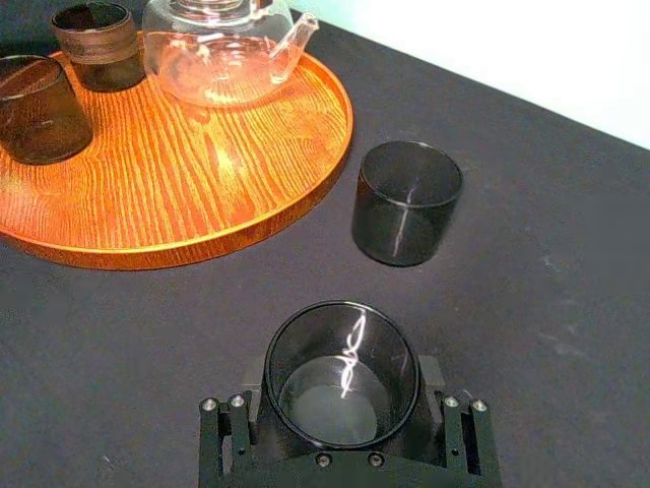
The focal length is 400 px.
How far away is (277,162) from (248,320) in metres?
0.150

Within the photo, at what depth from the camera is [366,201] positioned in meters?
0.252

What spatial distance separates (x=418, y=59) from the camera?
47.2cm

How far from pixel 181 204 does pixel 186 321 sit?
100 mm

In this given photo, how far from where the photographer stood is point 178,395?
8.37 inches

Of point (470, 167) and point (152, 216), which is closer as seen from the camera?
point (152, 216)

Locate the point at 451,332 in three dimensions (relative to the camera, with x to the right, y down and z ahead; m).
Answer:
(0.075, 0.050, 0.243)

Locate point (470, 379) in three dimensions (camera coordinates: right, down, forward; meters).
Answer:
(0.081, 0.073, 0.225)

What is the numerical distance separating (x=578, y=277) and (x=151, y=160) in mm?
338

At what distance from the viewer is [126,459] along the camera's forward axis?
0.630ft

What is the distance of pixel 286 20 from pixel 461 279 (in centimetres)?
27.5

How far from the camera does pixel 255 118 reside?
0.376 metres

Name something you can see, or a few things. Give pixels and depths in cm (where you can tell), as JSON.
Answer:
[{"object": "black desk", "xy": [133, 325], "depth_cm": 23.8}, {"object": "glass", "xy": [342, 351]}, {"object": "tray", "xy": [204, 194], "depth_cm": 30.8}]

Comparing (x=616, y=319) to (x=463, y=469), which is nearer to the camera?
(x=463, y=469)

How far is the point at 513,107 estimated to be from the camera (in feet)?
1.349

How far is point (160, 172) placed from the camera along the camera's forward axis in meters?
0.323

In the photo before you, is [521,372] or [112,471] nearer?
[112,471]

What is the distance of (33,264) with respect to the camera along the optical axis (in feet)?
0.861
